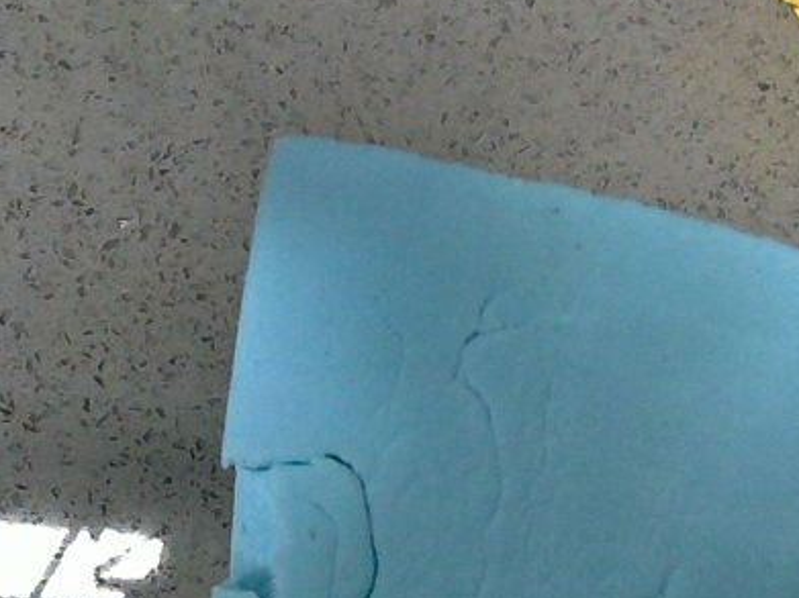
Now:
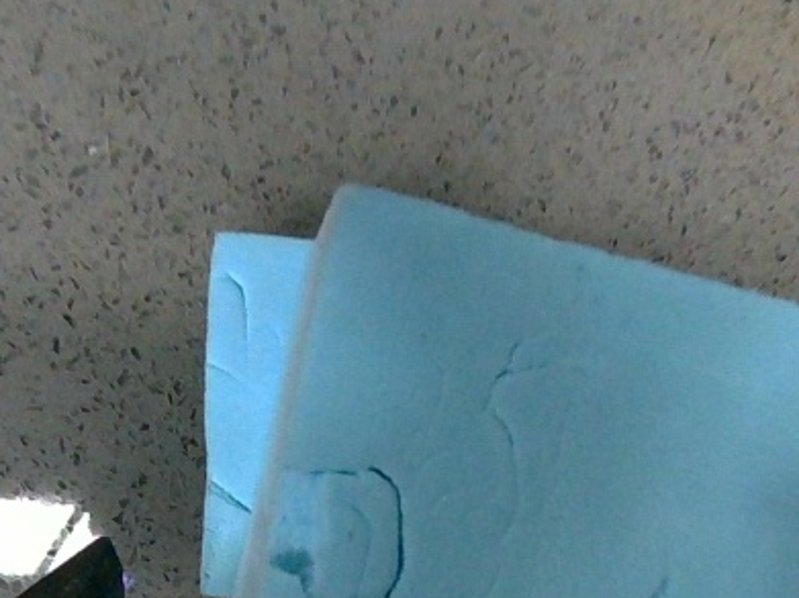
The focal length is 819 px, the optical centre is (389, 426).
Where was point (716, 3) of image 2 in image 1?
[699, 90]
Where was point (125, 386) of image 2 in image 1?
[150, 443]
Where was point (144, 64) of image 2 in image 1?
[172, 146]
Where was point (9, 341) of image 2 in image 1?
[43, 401]
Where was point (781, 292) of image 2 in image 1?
hidden
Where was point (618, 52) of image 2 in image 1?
[609, 134]
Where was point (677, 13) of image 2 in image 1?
[663, 99]
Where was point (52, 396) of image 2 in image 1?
[81, 452]
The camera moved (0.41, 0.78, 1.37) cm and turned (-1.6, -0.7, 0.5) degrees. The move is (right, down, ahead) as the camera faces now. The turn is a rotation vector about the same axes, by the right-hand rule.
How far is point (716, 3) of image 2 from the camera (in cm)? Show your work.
In image 1: (699, 90)
Lens distortion: small
With the camera's turn undone = (699, 90) rotated by (1.6, 0.7, -0.5) degrees = (711, 58)
Parallax in y = 58 − 3 = 55 px
Pixels from centre = 58 − 426 = -368 px
Depth = (focal length × move down − pixels from centre × move ahead) / parallax = (819 × 0.78 − (-368) × 1.37) / 55 = (638.82 − (-504.16)) / 55 = 1142.98 / 55 = 20.8 cm
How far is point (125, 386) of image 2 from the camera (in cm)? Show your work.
In image 1: (150, 443)
Lens distortion: small
With the camera's turn undone = (150, 443) rotated by (1.6, 0.7, -0.5) degrees = (161, 422)
Parallax in x = 161 − 125 = 36 px
Pixels from centre = 161 − 389 = -228 px
Depth = (focal length × move right − pixels from centre × move ahead) / parallax = (819 × 0.41 − (-228) × 1.37) / 36 = (335.79 − (-312.36)) / 36 = 648.15 / 36 = 18.0 cm
